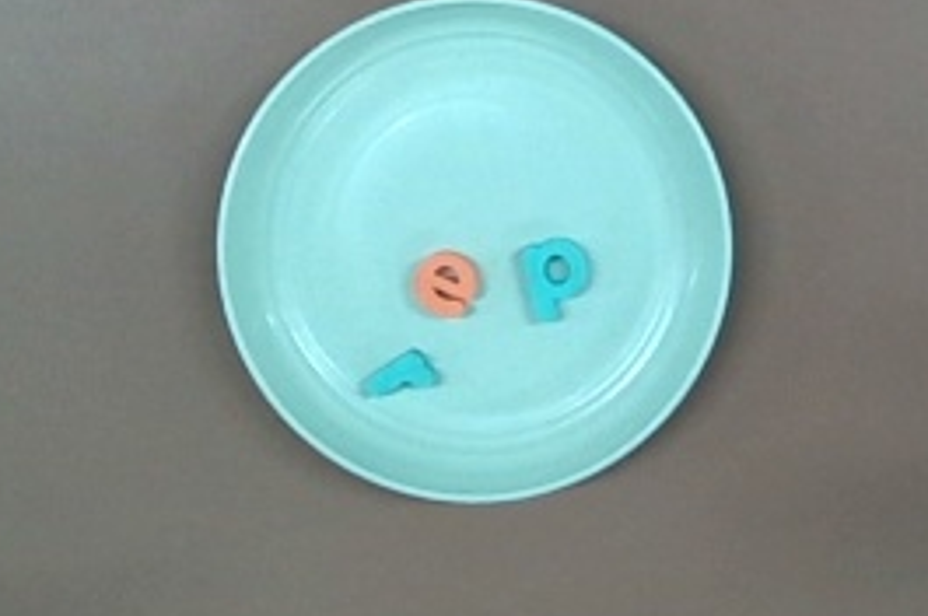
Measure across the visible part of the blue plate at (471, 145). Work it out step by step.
Real span ≈ 19.9 cm
Edges: (218, 250), (730, 250)
Span in pixels = 730 - 218 = 512 px
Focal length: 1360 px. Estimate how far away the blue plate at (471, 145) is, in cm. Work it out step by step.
Depth = focal length * real span / span in pixels = 1360 * 19.9 / 512 = 52.9 cm
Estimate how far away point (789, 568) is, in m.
0.567
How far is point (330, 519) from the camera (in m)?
0.558
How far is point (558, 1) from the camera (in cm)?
54.5
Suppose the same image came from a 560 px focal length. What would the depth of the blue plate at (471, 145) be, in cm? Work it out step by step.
Depth = focal length * real span / span in pixels = 560 * 19.9 / 512 = 21.8 cm
